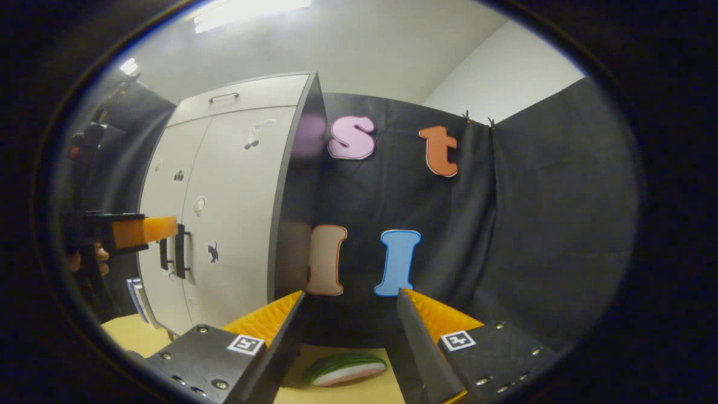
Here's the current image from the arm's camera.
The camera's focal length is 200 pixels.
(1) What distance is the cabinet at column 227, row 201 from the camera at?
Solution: 348 mm.
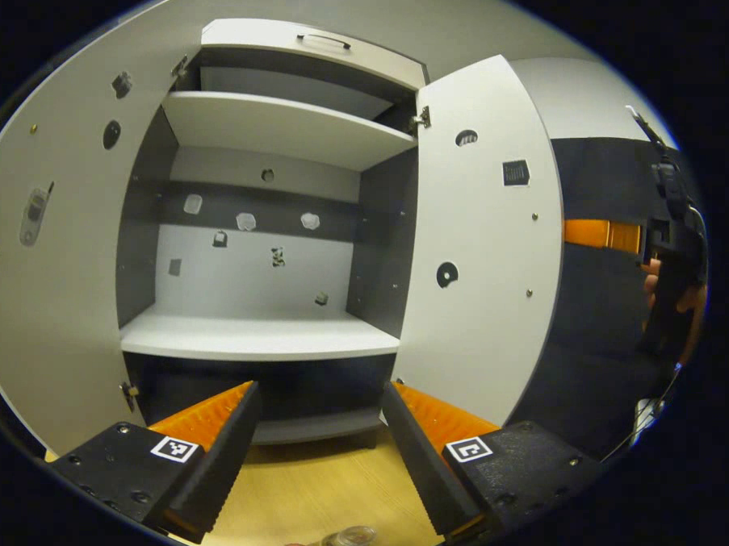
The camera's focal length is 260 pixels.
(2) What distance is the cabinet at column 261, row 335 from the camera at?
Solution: 393 mm.
